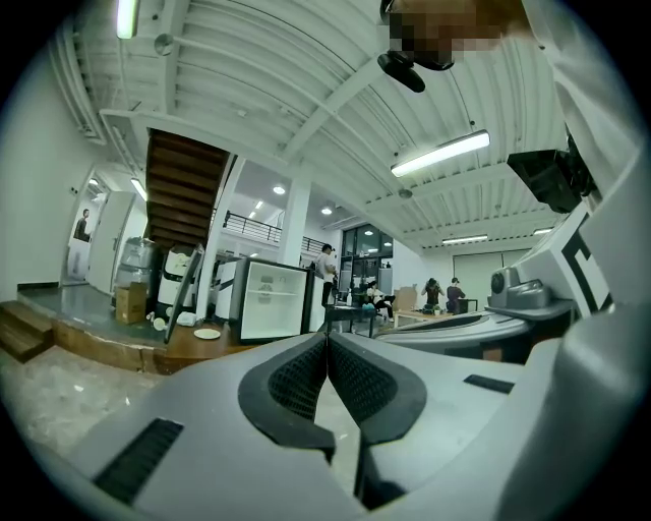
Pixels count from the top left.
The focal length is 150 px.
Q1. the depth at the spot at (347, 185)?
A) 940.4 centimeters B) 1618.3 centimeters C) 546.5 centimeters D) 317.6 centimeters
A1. D)

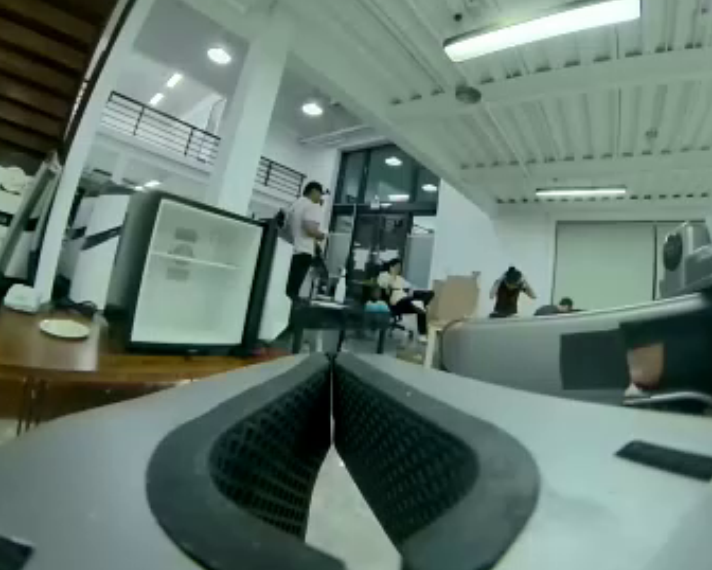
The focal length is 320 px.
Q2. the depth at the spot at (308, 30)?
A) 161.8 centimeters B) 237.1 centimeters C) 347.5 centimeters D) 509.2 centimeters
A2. B)

